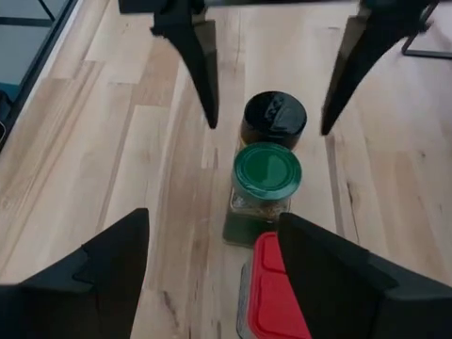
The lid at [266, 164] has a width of 43 millimetres.
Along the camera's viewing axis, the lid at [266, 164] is 203 millimetres out.
